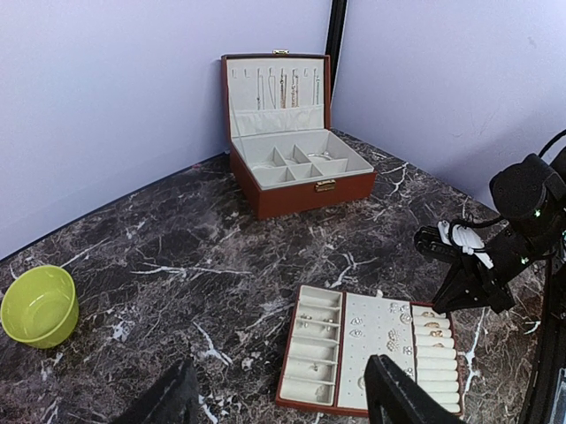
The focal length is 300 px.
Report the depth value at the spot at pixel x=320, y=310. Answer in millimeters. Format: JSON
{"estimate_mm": 348}
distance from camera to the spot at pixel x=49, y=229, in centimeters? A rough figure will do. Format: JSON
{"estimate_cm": 44}
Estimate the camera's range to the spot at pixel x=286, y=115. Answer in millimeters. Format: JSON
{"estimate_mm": 618}
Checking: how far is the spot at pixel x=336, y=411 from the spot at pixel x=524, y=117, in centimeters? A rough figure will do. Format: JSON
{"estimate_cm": 70}
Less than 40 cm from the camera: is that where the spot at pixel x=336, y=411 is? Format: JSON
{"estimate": true}
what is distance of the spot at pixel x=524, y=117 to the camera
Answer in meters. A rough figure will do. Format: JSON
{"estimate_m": 0.50}
